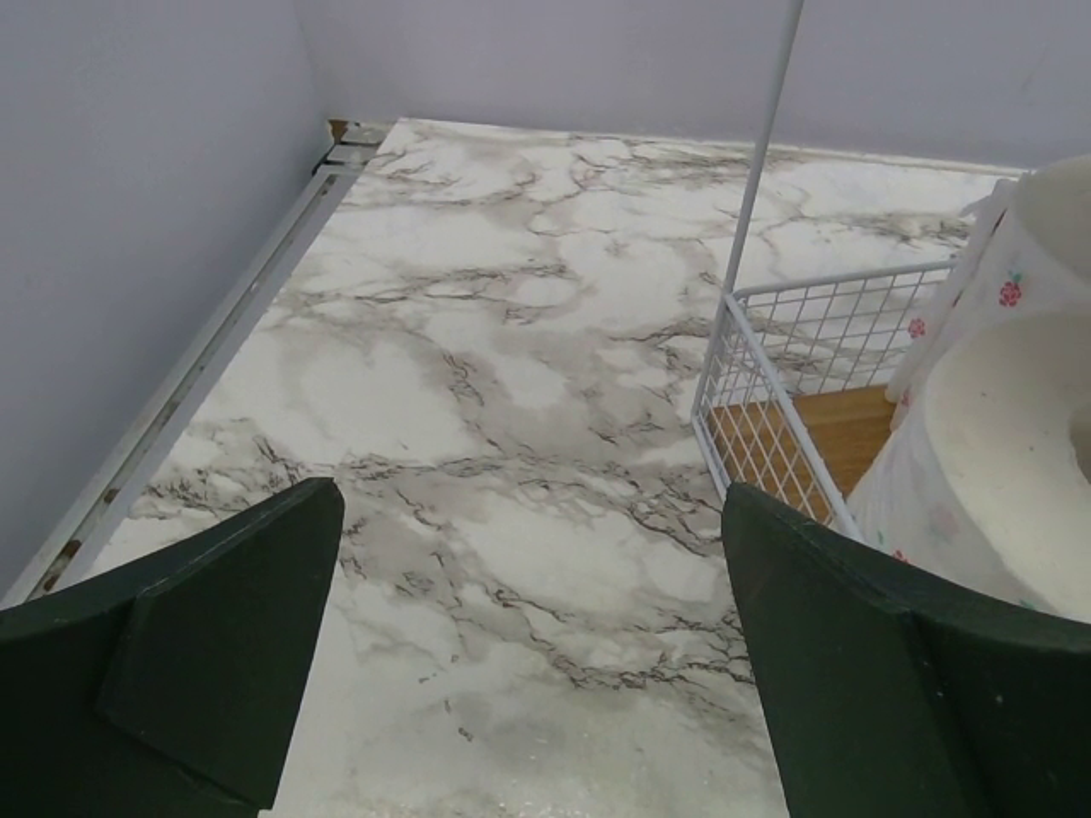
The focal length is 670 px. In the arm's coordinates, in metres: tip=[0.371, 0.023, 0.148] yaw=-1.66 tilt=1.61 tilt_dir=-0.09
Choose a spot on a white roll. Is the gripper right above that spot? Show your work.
White roll: pixel (975, 493)
Spot straight below the gripper: (532, 704)
Error right in the picture ≈ 0.107 m
Error up in the picture ≈ 0.005 m
Picture right, in the arm's axes = (cos(yaw), sin(yaw)) = (cos(-1.66), sin(-1.66)) = (-0.089, -0.996)
Picture up, in the arm's axes = (-sin(yaw), cos(yaw)) = (0.996, -0.089)
Move = error right × picture right + error up × picture up = 0.107 × (-0.089, -0.996) + 0.005 × (0.996, -0.089) = (-0.005, -0.107) m
Target = tip + move = (0.371, 0.023) + (-0.005, -0.107) = (0.366, -0.084) m
Length of the move = √((-0.005)² + (-0.107)²) = 0.107 m
Lined up (within 0.02 m)? 0.107 ≥ 0.02, so no
